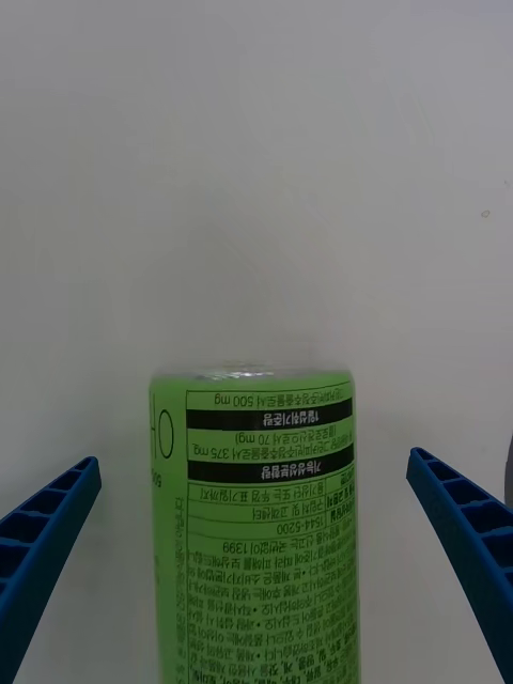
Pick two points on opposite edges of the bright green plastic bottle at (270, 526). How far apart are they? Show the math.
True size ≈ 5.7 cm
Endpoints: (154, 528), (356, 525)
Apparent size = √((356 - 154)² + (528 - 525)²) = 202 px
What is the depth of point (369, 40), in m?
0.196
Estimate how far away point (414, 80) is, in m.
0.205
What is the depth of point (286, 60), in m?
0.179
